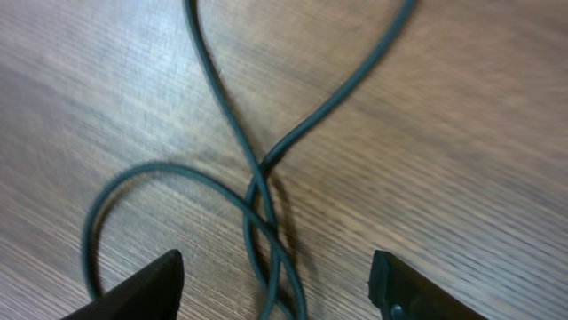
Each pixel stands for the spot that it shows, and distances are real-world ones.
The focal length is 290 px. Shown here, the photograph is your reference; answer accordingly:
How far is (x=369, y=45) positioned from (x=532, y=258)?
10.8 cm

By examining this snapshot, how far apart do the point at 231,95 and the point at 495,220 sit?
12.2 cm

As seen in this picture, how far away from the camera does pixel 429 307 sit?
2.45 inches

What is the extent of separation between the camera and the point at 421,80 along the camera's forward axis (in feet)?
0.386

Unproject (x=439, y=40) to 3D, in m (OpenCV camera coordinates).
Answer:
(0.065, -0.048, 0.117)

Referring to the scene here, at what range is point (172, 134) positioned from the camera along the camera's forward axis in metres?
0.130

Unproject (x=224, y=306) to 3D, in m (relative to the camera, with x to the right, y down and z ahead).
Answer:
(-0.026, 0.066, 0.130)

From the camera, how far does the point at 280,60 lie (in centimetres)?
12.4

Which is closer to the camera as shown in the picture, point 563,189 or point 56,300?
point 563,189

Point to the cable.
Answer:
(239, 131)

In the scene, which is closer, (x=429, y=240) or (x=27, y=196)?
(x=429, y=240)

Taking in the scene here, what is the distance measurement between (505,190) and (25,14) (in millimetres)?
230

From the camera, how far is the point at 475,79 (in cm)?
11.5

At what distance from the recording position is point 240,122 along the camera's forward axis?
0.127 m

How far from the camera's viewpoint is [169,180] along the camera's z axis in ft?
0.430

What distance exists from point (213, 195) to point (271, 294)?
0.164 feet

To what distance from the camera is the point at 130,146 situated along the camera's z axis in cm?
13.3

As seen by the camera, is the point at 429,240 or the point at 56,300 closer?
the point at 429,240
